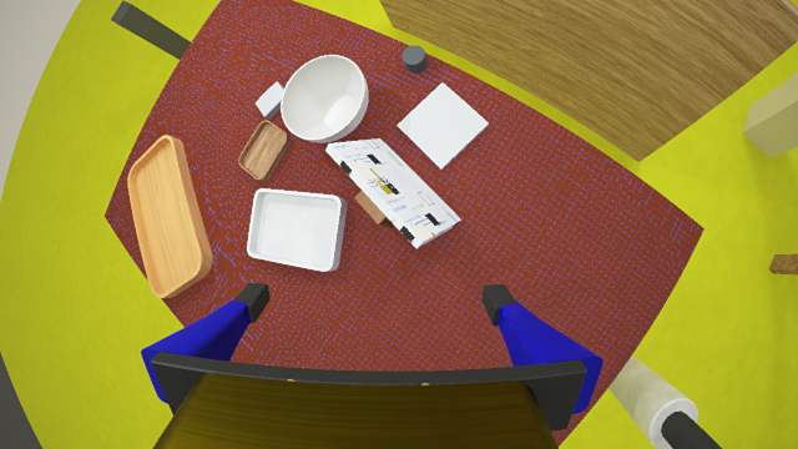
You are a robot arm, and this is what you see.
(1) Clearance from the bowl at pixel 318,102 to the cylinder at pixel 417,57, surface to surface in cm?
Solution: 6.8
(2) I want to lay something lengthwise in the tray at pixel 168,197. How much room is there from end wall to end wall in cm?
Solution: 30.7
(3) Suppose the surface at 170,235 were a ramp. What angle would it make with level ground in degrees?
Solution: 0
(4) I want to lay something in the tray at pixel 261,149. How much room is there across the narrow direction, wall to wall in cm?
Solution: 6.9
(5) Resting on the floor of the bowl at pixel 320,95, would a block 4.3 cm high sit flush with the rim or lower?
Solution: Yes
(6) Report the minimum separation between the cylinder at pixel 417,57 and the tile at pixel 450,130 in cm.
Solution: 4.1
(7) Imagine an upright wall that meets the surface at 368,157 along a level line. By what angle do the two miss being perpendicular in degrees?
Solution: 63
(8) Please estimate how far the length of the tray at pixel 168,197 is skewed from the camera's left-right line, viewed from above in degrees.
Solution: 64
